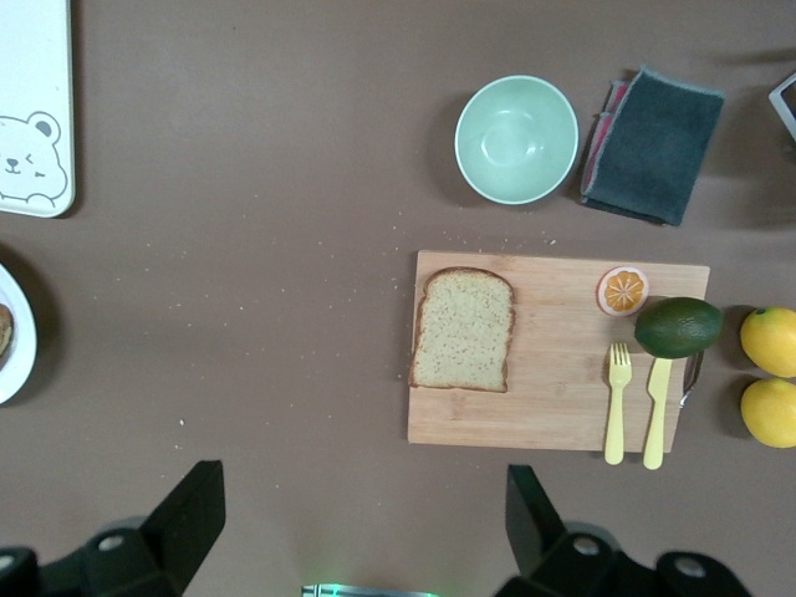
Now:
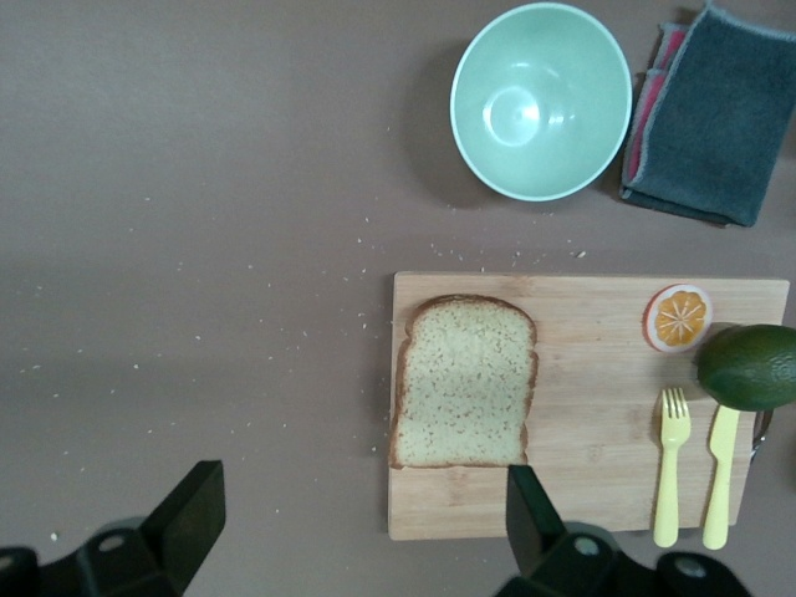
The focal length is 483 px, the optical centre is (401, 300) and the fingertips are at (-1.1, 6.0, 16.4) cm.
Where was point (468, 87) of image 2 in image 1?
[469, 125]
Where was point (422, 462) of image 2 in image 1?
[431, 383]
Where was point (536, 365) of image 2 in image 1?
[514, 318]
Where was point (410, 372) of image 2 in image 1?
[425, 319]
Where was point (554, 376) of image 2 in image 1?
[529, 329]
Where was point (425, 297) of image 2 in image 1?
[438, 268]
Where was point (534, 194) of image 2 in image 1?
[513, 199]
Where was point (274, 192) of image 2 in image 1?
[338, 193]
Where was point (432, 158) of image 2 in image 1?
[446, 173]
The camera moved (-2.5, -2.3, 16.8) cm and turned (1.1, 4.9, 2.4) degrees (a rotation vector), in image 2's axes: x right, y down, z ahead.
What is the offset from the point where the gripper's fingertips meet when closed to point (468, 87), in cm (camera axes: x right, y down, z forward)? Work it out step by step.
In image 1: (469, 125)
Lens distortion: small
With the camera's turn undone = (469, 125) rotated by (-1.1, -4.9, -2.4) degrees = (420, 135)
Shift in x = 420 - 468 = -48 px
Pixels from centre = 420 - 401 = 19 px
Depth = (focal length * move right - pixels from centre * move ahead) / shift = (483 * (-2.5) - 19 * 16.8) / (-48) = (-1207.5 - 319.2) / (-48) = -1526.7 / (-48) = 31.8 cm
Right of the camera ≈ 4.5 cm
Down from the camera ≈ -14.2 cm
From the fingertips = (right, down, depth) - fingertips = (4.5, -14.2, 31.8) - (-1.1, 6.0, 16.4) = (5.6, -20.2, 15.4) cm
Between the fingers? no
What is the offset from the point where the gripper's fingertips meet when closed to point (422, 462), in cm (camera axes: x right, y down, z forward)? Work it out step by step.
In image 1: (431, 383)
Lens distortion: small
With the camera's turn undone = (431, 383) rotated by (-1.1, -4.9, -2.4) degrees = (393, 392)
Shift in y = 392 - 462 = -70 px
Pixels from centre = 392 - 300 = 92 px
Depth = (focal length * move down - pixels from centre * move ahead) / shift = (483 * (-2.3) - 92 * 16.8) / (-70) = (-1110.9 - 1545.6) / (-70) = -2656.5 / (-70) = 38.0 cm
Right of the camera = (x - centre x) * depth / focal length = (422 - 401) * 38.0 / 483 = 1.7 cm
Down from the camera = (y - centre y) * depth / focal length = (462 - 300) * 38.0 / 483 = 12.7 cm
From the fingertips = (right, down, depth) - fingertips = (1.7, 12.7, 38.0) - (-1.1, 6.0, 16.4) = (2.8, 6.7, 21.6) cm
Between the fingers? no
